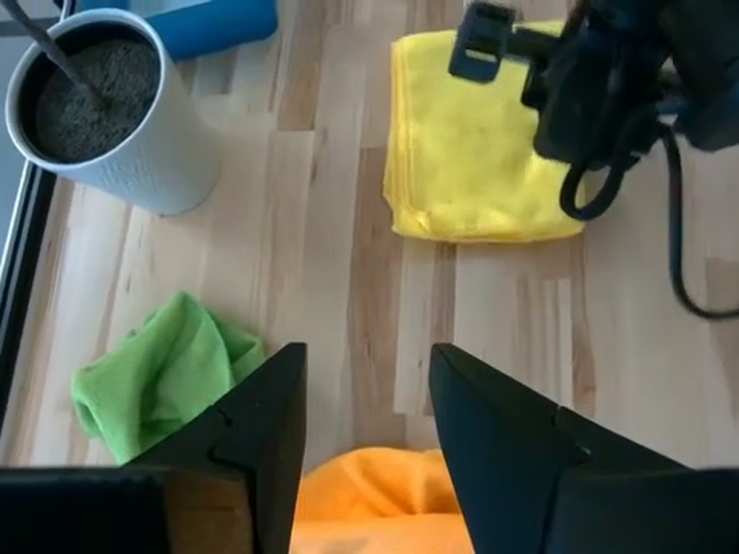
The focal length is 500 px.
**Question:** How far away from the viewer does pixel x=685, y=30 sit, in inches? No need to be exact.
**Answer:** Roughly 10 inches

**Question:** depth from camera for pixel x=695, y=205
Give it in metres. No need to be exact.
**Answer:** Roughly 0.40 metres

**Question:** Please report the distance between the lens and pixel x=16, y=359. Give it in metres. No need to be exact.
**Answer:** Roughly 0.45 metres

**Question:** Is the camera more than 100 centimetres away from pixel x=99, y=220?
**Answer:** Nope

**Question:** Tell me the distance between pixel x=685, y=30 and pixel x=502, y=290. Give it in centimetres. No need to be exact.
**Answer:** Roughly 21 centimetres

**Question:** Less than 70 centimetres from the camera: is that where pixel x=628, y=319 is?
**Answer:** Yep

